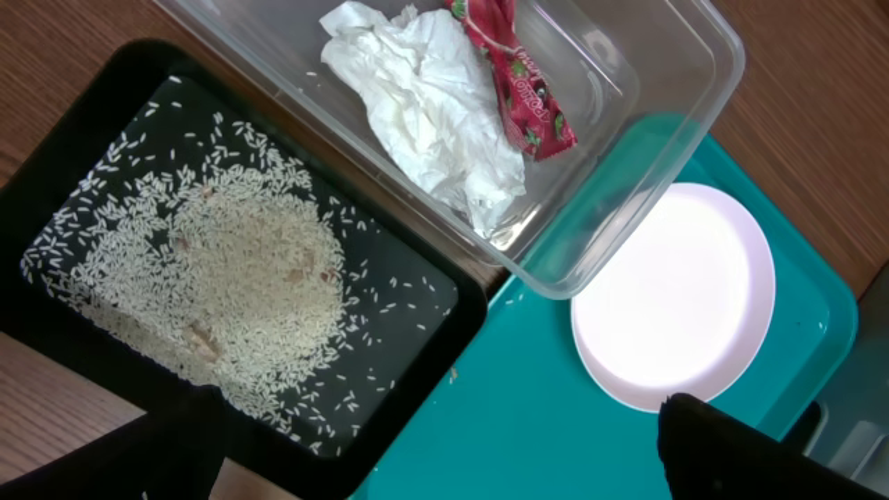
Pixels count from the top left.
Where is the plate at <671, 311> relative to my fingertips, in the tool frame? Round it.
Right by 19 cm, down by 14 cm and forward by 25 cm
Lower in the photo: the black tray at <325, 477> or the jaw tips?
The black tray at <325, 477>
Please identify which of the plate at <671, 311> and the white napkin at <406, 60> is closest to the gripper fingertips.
The white napkin
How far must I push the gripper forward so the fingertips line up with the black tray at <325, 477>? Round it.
15 cm
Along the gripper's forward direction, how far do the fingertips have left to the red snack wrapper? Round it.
22 cm
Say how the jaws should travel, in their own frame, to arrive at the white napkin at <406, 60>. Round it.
Left by 3 cm, up by 6 cm and forward by 24 cm
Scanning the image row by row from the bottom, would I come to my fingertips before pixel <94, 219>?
Yes
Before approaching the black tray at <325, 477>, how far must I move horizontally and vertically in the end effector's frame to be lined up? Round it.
Left by 9 cm and down by 22 cm
